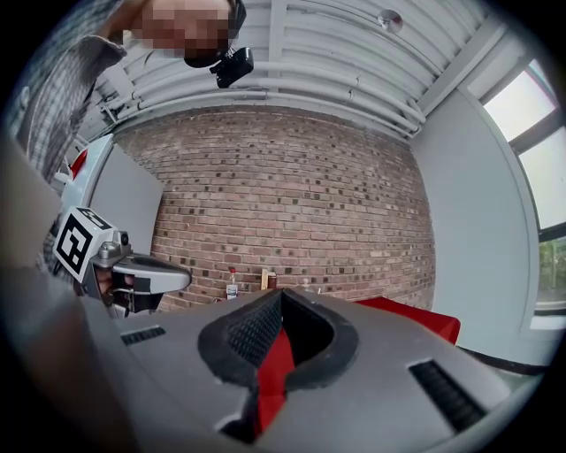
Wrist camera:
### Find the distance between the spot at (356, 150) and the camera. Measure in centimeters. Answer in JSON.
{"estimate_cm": 110.2}

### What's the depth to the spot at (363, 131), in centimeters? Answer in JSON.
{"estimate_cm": 119.2}

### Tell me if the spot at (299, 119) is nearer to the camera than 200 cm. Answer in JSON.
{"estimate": true}

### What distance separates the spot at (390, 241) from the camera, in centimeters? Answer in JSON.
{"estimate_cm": 94.4}

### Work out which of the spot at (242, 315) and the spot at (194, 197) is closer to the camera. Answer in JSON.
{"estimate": "spot at (242, 315)"}

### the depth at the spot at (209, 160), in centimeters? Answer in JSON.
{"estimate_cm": 93.4}

